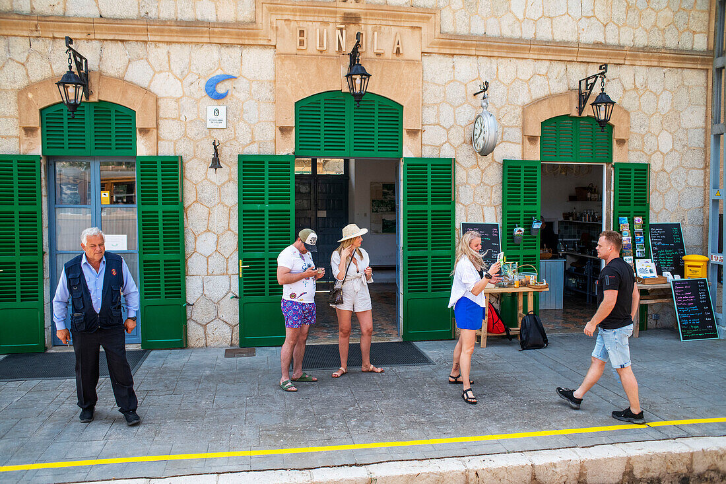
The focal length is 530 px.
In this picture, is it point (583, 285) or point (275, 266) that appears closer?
point (275, 266)

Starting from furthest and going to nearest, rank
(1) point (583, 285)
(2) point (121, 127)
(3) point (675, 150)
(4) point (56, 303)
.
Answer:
1. (1) point (583, 285)
2. (3) point (675, 150)
3. (2) point (121, 127)
4. (4) point (56, 303)

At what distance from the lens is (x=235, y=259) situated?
26.0 feet

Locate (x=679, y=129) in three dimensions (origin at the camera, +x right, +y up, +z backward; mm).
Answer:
(5547, 1967, -9266)

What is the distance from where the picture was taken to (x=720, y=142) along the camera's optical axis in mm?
9305

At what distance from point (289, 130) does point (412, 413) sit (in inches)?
177

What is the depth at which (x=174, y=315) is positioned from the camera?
25.5ft

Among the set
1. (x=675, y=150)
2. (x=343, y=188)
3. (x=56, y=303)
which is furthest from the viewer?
(x=343, y=188)

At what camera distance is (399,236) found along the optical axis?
335 inches

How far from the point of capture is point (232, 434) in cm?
498

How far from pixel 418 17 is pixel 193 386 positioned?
6.19 metres

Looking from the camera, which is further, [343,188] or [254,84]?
[343,188]

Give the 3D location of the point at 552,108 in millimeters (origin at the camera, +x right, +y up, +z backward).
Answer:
(3118, 2191, -8688)

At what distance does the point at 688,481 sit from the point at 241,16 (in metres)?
7.78

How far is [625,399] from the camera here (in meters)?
5.87

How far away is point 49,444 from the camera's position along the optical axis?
4.79 meters

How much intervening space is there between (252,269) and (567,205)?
387 inches

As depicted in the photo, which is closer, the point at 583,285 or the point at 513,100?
the point at 513,100

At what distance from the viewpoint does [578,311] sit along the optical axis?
10.8 meters

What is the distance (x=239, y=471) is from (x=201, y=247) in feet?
13.8

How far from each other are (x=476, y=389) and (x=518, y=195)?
3.71 meters

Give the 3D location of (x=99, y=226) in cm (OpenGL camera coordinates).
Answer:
(-389, 22, -783)

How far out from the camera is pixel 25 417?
17.6ft
